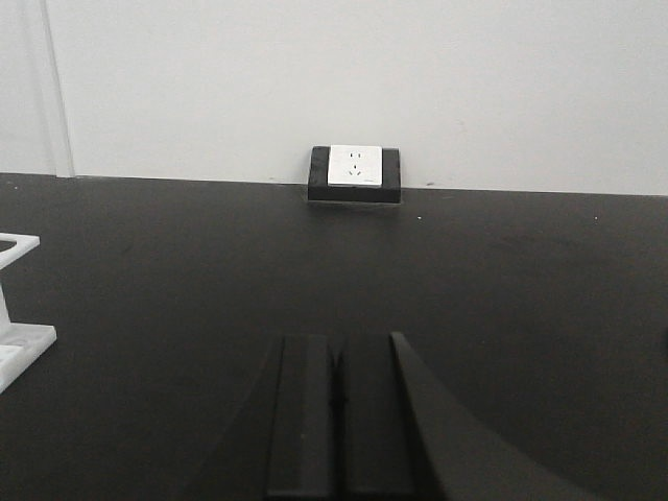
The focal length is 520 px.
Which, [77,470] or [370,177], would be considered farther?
[370,177]

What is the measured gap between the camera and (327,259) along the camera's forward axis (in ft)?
1.852

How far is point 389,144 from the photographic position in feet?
2.828

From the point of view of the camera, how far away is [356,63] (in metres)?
0.811

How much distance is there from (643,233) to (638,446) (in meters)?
0.418

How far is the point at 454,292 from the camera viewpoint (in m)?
0.509

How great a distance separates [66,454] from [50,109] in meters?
0.717

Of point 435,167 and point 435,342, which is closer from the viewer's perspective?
point 435,342

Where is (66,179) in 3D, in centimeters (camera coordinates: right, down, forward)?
(-40.3, -8.4, 78.4)

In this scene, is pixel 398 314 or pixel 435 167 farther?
pixel 435 167

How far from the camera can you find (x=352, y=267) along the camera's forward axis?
1.798 ft

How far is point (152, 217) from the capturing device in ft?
2.189

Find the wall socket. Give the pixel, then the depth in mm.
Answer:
(354, 168), 788 mm

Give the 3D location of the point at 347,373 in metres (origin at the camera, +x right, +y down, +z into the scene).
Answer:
(0.003, 0.027, 0.099)

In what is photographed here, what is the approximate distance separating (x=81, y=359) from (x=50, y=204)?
38.4cm

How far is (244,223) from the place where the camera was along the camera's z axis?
0.655 metres

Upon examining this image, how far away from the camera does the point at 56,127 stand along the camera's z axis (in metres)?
0.875

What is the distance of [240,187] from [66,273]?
11.41 inches
